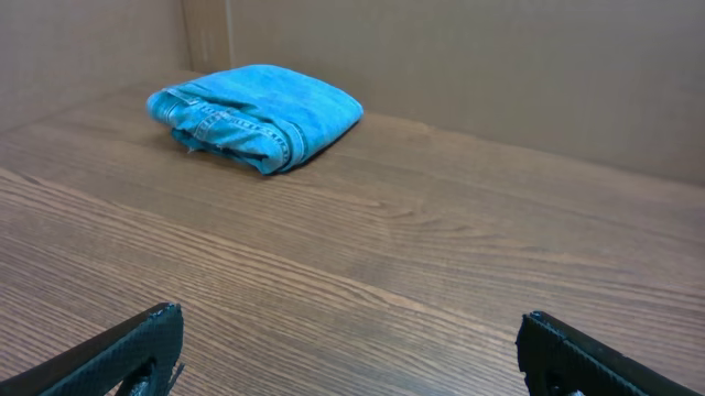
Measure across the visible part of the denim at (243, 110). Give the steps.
True size ≈ 21.2 cm
Opposite edges: (171, 86), (332, 140)
Apparent size = √((332 − 171)² + (140 − 86)²) = 170 px
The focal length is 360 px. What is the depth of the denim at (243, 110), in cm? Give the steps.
Distance = focal length × true size ÷ apparent size = 360 × 21.2 ÷ 170 = 44.9 cm
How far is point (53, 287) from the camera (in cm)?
27.6
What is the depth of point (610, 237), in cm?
40.7
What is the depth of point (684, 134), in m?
0.509
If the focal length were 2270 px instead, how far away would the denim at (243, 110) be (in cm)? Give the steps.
Distance = focal length × true size ÷ apparent size = 2270 × 21.2 ÷ 170 = 283.1 cm
